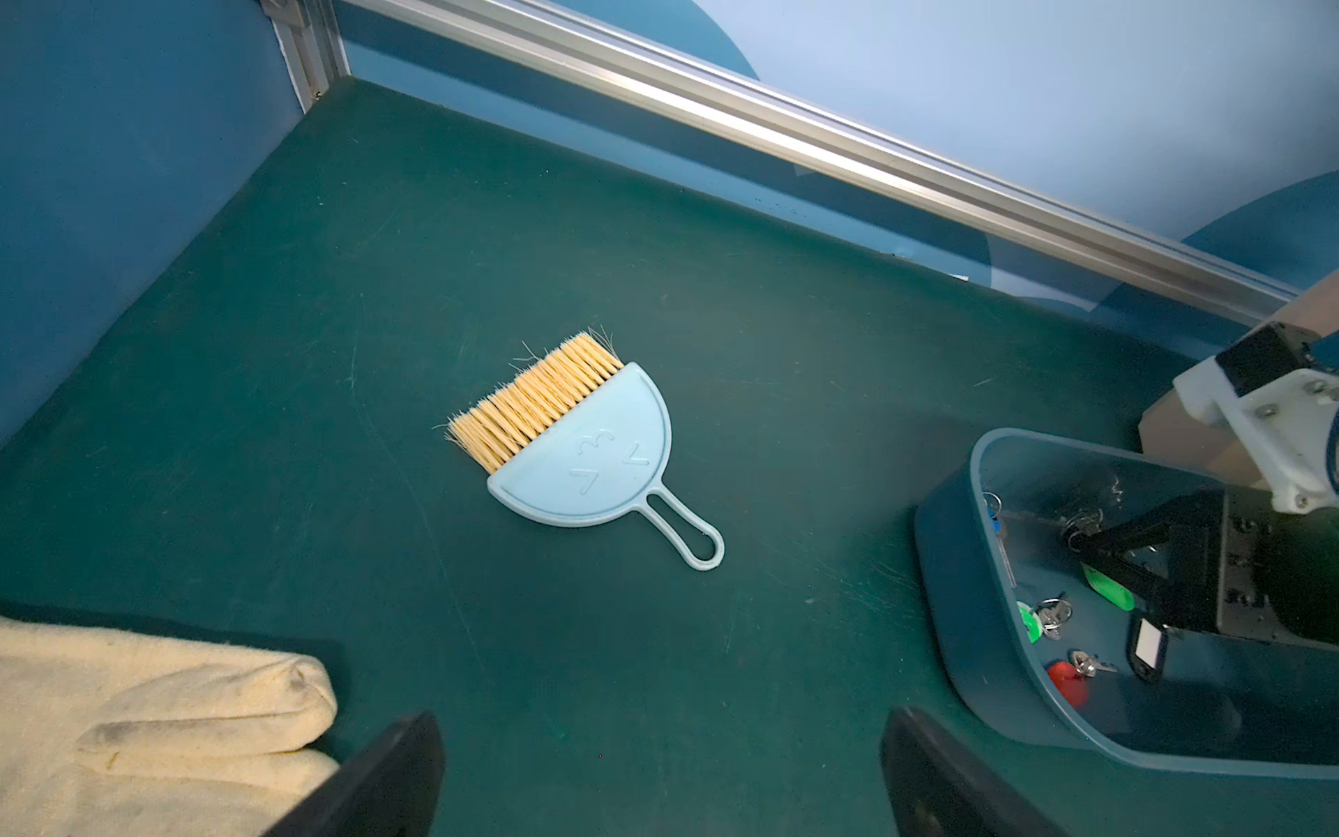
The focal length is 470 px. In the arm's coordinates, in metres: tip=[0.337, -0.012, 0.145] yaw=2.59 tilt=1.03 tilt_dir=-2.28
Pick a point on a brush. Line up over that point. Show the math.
Brush: at (565, 437)
Going straight down, the gripper lands at: (587, 730)
Gap right in the image ≈ -0.024 m
Gap up in the image ≈ 0.133 m
Image right, in the arm's axes = (cos(yaw), sin(yaw)) = (cos(2.59), sin(2.59)) = (-0.852, 0.524)
Image up, in the arm's axes = (-sin(yaw), cos(yaw)) = (-0.524, -0.852)
Move = gap right · image right + gap up · image up = -0.024 · (-0.852, 0.524) + 0.133 · (-0.524, -0.852) = (-0.049, -0.126) m
Target = tip + move = (0.337, -0.012) + (-0.049, -0.126) = (0.288, -0.138) m
Length of the move = √((-0.049)² + (-0.126)²) = 0.135 m
Lined up before moving (within 0.02 m)? 0.135 ≥ 0.02, so no
